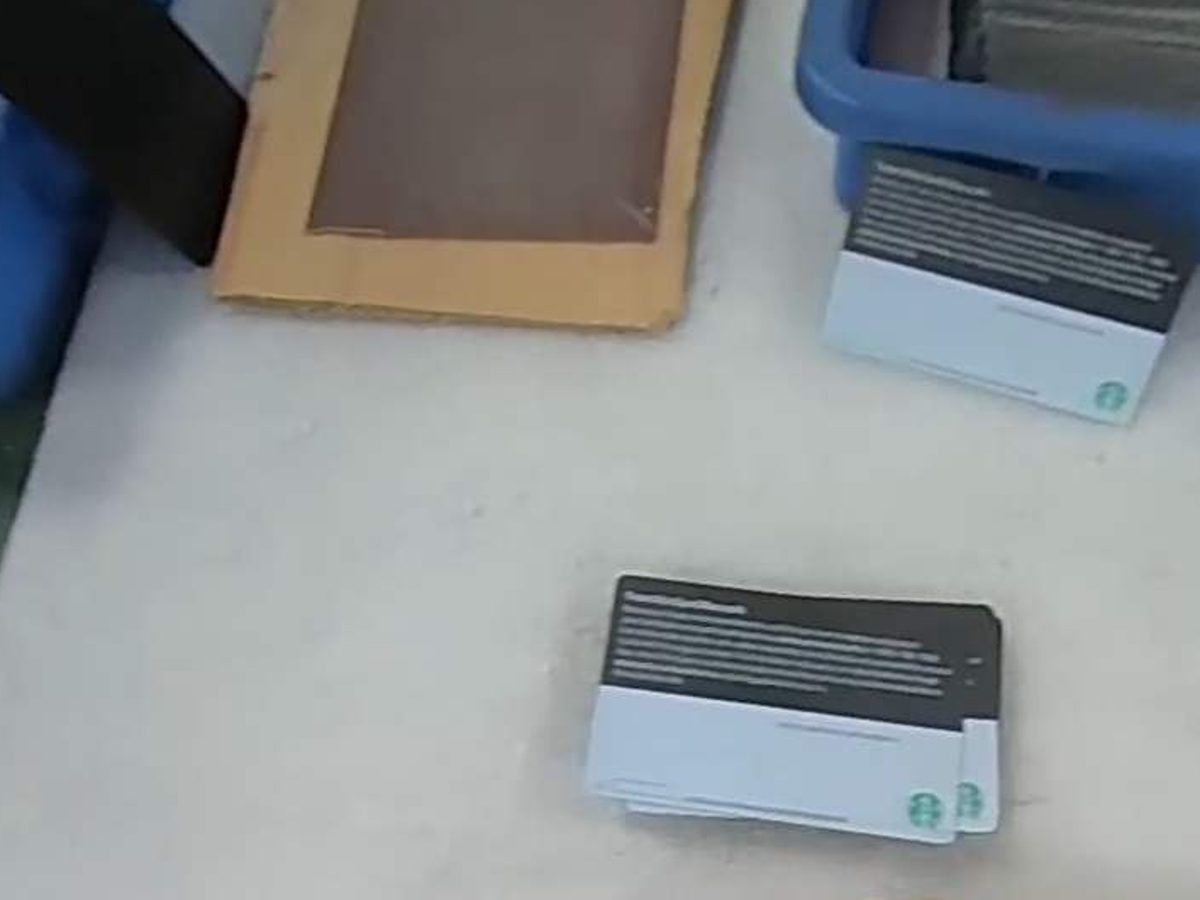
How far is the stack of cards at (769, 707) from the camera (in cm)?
28.0
